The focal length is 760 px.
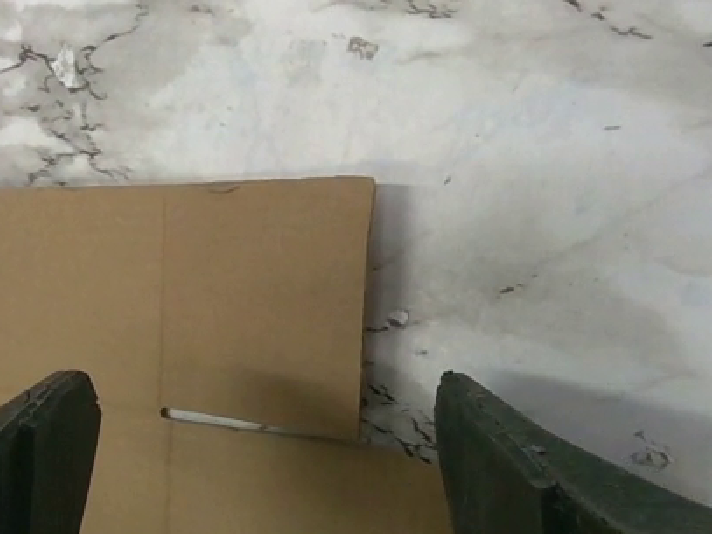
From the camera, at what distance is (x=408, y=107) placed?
0.173 metres

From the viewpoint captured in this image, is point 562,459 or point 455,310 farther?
point 455,310

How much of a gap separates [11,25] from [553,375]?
0.182 meters

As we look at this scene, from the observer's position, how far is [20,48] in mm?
218

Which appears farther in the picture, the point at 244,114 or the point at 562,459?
the point at 244,114

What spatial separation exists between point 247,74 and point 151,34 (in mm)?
33

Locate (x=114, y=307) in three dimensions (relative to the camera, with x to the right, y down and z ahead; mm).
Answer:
(-64, 11, 197)

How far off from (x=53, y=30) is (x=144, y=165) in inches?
2.11

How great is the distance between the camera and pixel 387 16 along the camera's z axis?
0.578ft

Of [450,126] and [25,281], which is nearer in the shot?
[450,126]

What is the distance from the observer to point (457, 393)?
131mm

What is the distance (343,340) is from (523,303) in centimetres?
4.1

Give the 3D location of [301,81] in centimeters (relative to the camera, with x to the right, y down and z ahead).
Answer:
(-1.3, -4.4, 18.3)

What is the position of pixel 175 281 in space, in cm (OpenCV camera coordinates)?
(-4.6, 0.4, 19.0)

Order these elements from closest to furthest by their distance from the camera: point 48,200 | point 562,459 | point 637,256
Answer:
1. point 562,459
2. point 637,256
3. point 48,200

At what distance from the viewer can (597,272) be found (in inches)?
6.15

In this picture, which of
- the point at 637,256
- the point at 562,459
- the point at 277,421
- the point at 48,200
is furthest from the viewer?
the point at 48,200

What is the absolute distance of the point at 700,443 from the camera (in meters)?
0.147

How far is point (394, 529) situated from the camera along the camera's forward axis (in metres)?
0.167

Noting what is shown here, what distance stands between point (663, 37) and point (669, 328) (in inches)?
2.23

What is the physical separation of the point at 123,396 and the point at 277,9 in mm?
107

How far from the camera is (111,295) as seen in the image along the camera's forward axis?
7.74 inches

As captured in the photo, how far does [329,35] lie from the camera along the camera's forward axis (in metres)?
0.181
